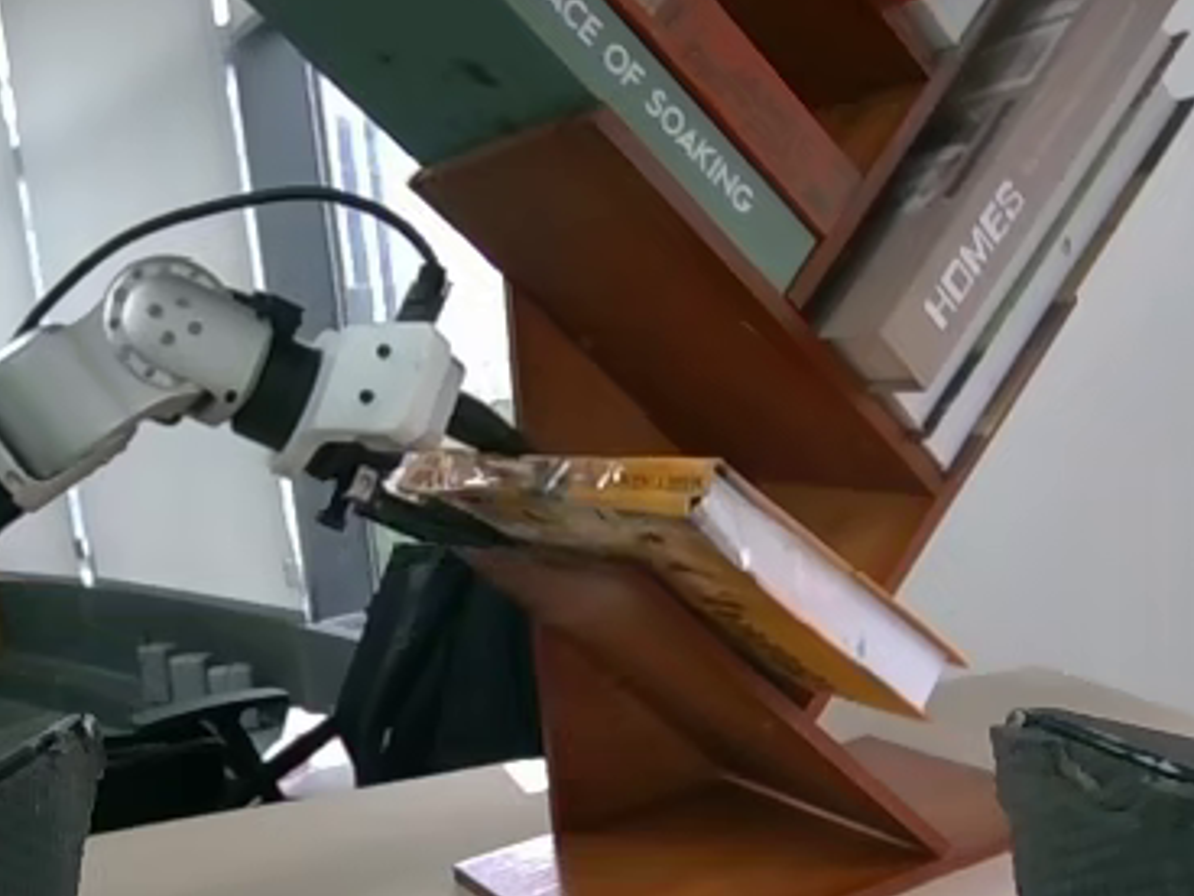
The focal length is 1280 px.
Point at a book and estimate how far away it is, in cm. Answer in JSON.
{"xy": [689, 547], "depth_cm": 40.2}
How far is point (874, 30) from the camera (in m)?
0.435
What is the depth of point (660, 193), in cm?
41.2
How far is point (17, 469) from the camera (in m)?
0.474
